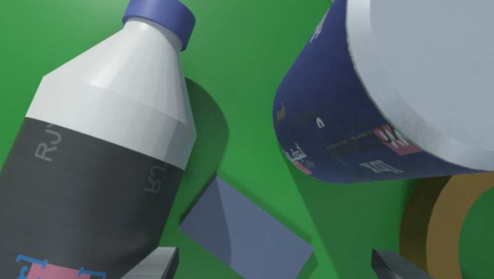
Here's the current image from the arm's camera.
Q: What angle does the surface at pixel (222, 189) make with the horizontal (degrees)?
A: 0°.
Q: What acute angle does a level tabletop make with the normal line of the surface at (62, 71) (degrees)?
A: 44°.
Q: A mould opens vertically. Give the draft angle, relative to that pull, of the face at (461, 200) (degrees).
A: 90°.
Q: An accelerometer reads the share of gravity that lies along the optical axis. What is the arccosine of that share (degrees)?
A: 11°.
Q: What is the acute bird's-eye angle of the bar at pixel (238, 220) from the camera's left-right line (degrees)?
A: 36°.
